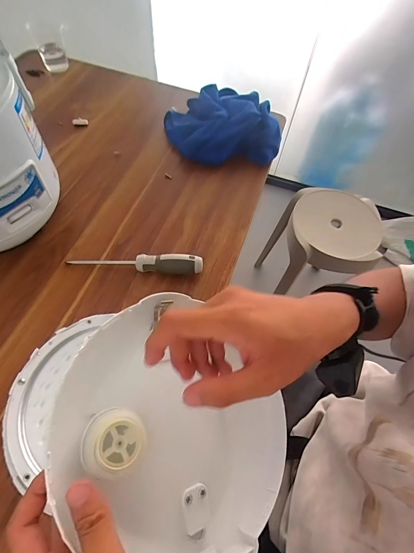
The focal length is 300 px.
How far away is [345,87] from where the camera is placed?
1.280 metres

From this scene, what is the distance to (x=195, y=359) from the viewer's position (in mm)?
248

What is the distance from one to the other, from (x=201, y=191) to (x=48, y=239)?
0.239m

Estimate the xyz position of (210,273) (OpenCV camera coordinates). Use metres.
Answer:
(0.004, -0.004, 0.417)

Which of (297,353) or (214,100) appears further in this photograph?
(214,100)

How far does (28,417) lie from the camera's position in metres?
0.302

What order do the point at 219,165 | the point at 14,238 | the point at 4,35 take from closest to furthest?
the point at 14,238 → the point at 219,165 → the point at 4,35

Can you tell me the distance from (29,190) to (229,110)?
1.149 ft

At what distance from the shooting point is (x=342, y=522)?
270mm

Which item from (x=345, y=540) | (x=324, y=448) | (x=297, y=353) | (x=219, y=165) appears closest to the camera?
(x=297, y=353)

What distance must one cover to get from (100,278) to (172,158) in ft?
0.859

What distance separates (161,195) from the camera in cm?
49.0

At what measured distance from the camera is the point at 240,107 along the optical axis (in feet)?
1.714

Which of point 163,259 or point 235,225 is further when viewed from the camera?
point 235,225

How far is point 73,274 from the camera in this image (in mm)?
402

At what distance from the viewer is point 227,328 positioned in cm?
19.7

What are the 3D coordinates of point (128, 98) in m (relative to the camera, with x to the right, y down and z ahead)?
(-0.168, -0.380, 0.640)

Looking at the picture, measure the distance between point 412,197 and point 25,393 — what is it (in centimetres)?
166.3

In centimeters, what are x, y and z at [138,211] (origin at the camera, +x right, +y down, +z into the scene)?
(-10.9, -10.3, 47.4)

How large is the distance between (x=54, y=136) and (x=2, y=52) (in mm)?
199

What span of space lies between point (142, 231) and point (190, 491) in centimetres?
33.1

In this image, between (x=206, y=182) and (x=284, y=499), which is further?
(x=206, y=182)

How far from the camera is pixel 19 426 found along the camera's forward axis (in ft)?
0.973
